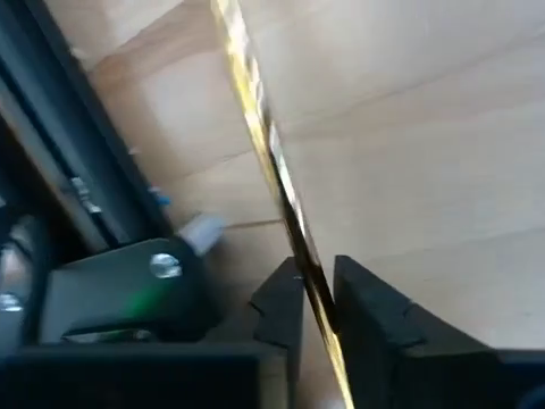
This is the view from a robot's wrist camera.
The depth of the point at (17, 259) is 15.2 cm.
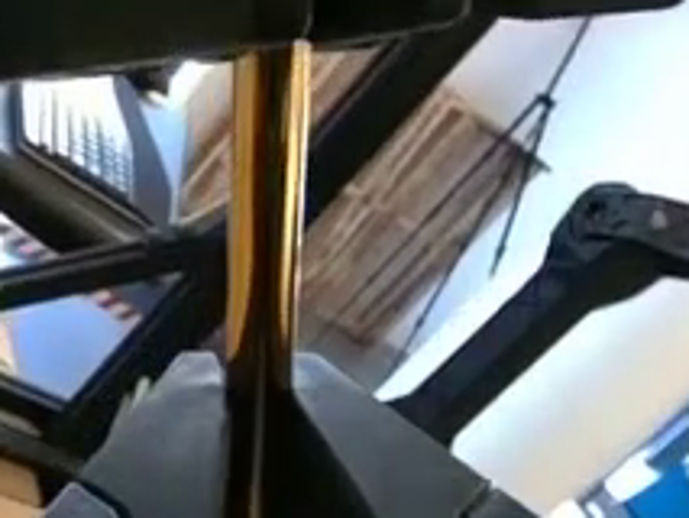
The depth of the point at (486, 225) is 425.1 cm.
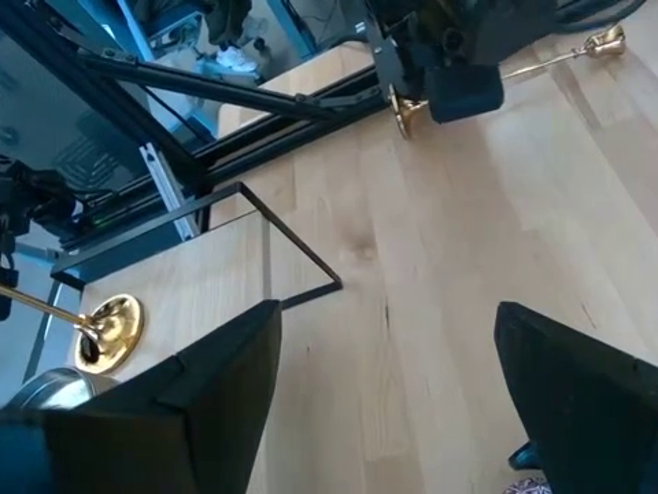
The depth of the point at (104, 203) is 75.2 cm.
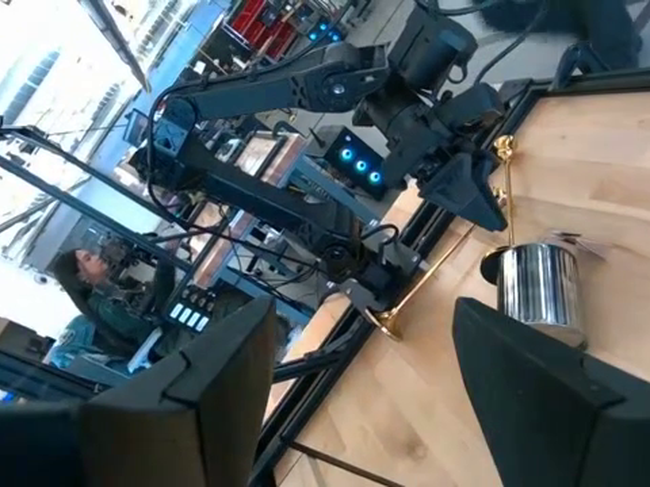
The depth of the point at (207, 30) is 450.7 cm.
